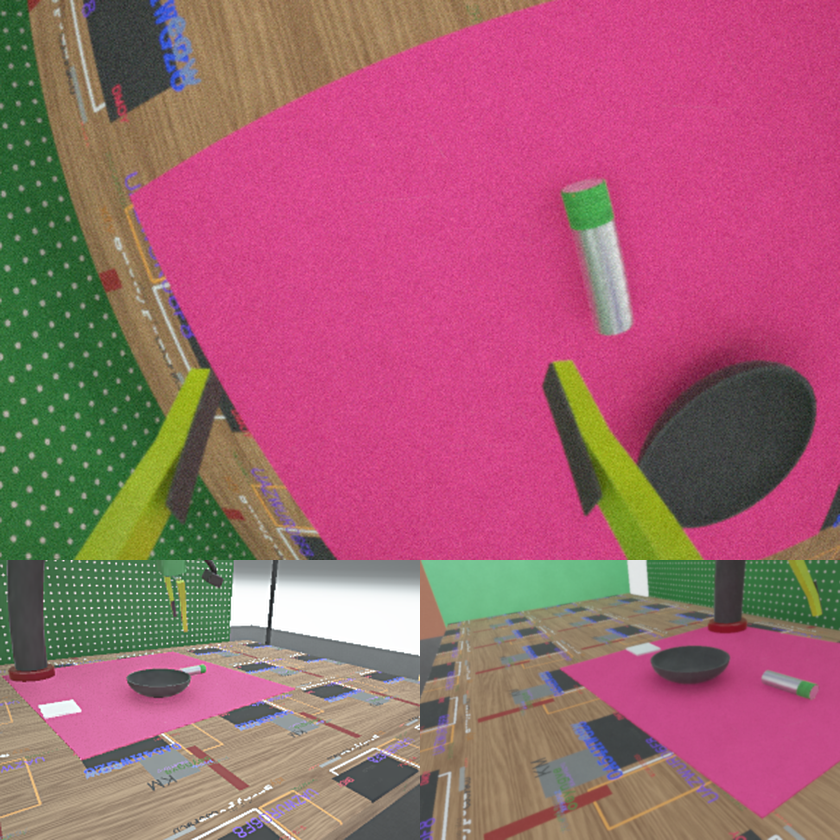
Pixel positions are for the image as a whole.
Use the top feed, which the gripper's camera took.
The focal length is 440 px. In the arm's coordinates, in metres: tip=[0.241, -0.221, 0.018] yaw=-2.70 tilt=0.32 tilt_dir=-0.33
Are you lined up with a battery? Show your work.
Battery: pixel (600, 255)
Where the gripper would land: (431, 253)
Gap right in the image ≈ 0.077 m
Gap up in the image ≈ 0.010 m
Image right, in the arm's axes = (cos(yaw), sin(yaw)) = (cos(-2.70), sin(-2.70)) = (-0.904, -0.427)
Image up, in the arm's axes = (-sin(yaw), cos(yaw)) = (0.427, -0.904)
Move = gap right * image right + gap up * image up = 0.077 * (-0.904, -0.427) + 0.010 * (0.427, -0.904) = (-0.065, -0.042) m
Goal = tip + move = (0.241, -0.221) + (-0.065, -0.042) = (0.176, -0.263) m
Distance to move = sqrt((-0.065)^2 + (-0.042)^2) = 0.077 m
Lined up (within 0.02 m)? 0.077 >= 0.02, so no
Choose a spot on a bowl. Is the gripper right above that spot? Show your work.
Bowl: pixel (729, 441)
Where the gripper would land: (431, 253)
Gap right in the image ≈ 0.200 m
Gap up in the image ≈ -0.108 m
Image right, in the arm's axes = (cos(yaw), sin(yaw)) = (cos(-2.70), sin(-2.70)) = (-0.904, -0.427)
Image up, in the arm's axes = (-sin(yaw), cos(yaw)) = (0.427, -0.904)
Move = gap right * image right + gap up * image up = 0.200 * (-0.904, -0.427) + (-0.108) * (0.427, -0.904) = (-0.227, 0.012) m
Goal = tip + move = (0.241, -0.221) + (-0.227, 0.012) = (0.014, -0.209) m
Distance to move = sqrt((-0.227)^2 + 0.012^2) = 0.227 m
Lined up (within 0.02 m)? 0.227 >= 0.02, so no
